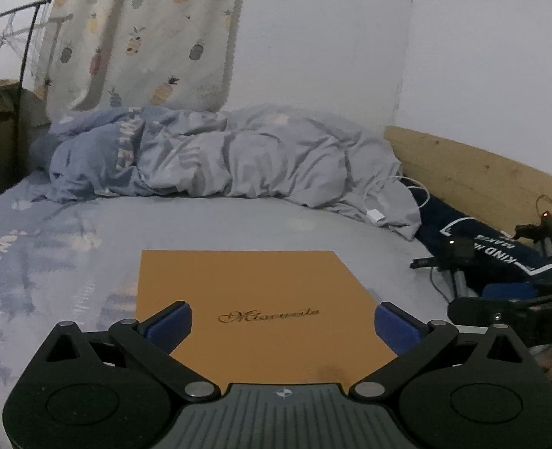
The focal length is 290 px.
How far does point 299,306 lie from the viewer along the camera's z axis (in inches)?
12.53

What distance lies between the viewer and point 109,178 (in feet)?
2.684

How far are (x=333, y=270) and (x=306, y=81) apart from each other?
4.272 feet

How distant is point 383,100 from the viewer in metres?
1.519

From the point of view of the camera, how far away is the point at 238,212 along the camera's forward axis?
87.8 centimetres

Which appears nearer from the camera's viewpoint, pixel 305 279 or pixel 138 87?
pixel 305 279

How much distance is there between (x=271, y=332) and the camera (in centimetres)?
27.2

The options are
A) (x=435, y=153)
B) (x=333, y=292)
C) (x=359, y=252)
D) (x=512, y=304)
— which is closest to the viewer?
(x=512, y=304)

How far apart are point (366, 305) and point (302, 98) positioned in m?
1.341

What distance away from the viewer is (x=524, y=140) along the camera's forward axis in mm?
759

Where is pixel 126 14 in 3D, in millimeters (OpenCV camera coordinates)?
(-791, -1102, 1041)

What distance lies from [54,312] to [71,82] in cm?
137.0

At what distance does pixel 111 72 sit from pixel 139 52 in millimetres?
175

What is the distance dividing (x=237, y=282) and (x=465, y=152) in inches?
46.45

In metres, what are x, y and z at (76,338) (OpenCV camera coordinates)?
(-0.065, 0.036, 0.070)

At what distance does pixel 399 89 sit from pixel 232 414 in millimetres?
1859

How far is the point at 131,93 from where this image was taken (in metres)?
1.221

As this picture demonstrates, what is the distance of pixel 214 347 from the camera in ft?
0.791

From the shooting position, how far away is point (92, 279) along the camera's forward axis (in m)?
0.442

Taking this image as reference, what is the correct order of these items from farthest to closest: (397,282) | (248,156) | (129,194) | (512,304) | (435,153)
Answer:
(435,153) > (248,156) > (129,194) > (397,282) > (512,304)

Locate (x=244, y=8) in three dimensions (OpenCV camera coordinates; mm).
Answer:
(-180, -1133, 1187)

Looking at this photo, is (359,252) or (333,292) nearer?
(333,292)

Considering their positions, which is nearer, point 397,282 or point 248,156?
point 397,282
